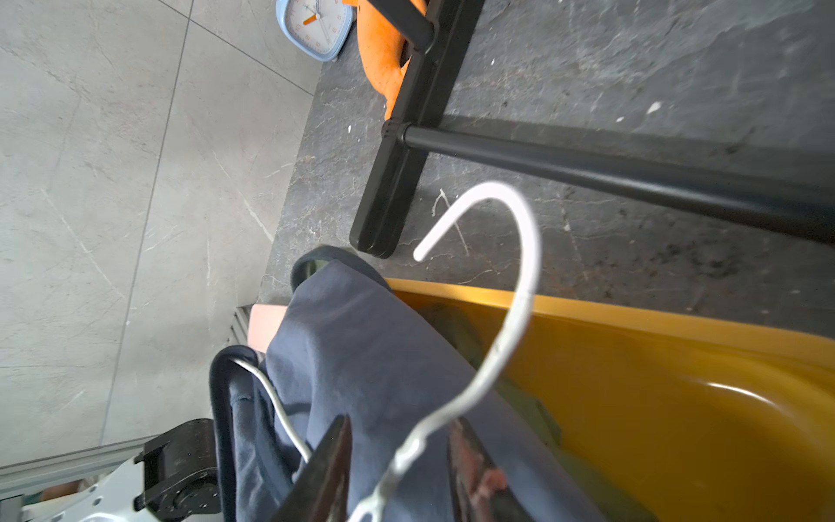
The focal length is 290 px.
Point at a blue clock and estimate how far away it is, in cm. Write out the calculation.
Location: (316, 27)
Opposite edges: (283, 31), (349, 31)
Size in the image = 349 - 283 = 66 px
True size: about 9.2 cm
Distance = focal length * true size / size in the image = 290 * 9.2 / 66 = 40.4 cm
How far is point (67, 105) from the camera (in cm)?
38.9
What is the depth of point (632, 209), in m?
0.17
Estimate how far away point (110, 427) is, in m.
0.55
